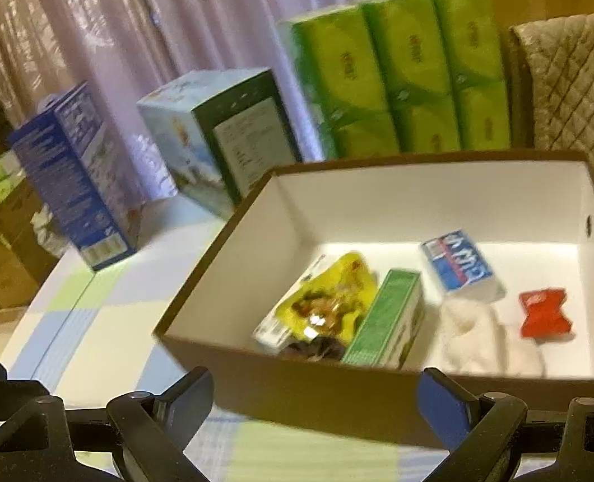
Input: Which is more close to camera, the point at (32, 79) or the point at (339, 246)?
[a] the point at (32, 79) [b] the point at (339, 246)
Output: b
Input: Which is more close to camera, the point at (549, 447) or the point at (308, 220)?
[a] the point at (308, 220) [b] the point at (549, 447)
Output: b
Input: Which is more close to camera, the point at (573, 220) or the point at (105, 42)?
[a] the point at (105, 42) [b] the point at (573, 220)
Output: b
